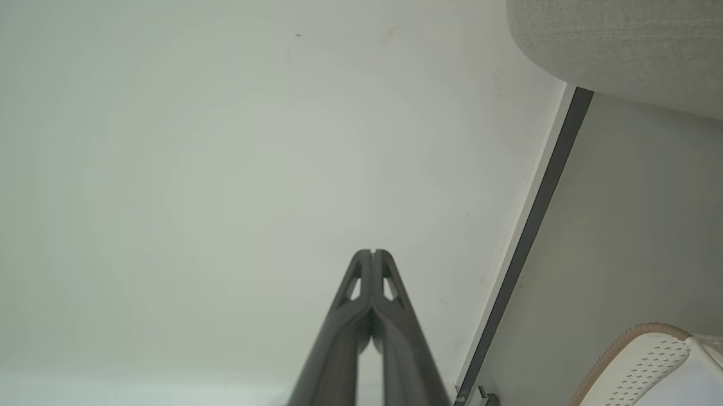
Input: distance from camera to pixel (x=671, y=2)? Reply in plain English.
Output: Somewhere near 0.163 m.
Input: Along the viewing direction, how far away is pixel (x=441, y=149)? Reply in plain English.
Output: I'd estimate 0.674 m.
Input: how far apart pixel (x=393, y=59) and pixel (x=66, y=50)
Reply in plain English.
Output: roughly 0.588 m
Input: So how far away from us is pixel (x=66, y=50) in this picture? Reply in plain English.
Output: It's about 0.579 m away.
